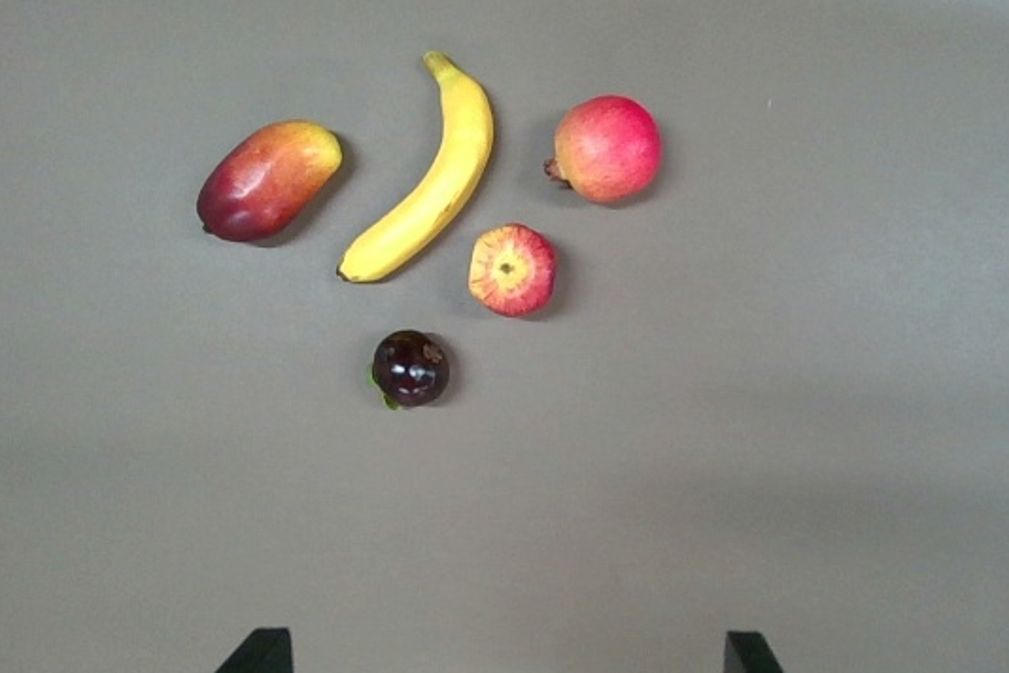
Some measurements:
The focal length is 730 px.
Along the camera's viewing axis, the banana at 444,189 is 557 mm out.
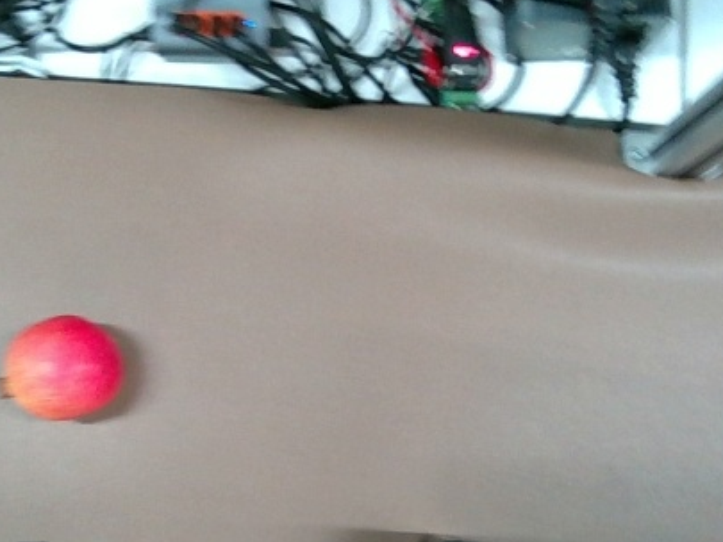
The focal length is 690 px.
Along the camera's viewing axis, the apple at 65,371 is 466 mm out.
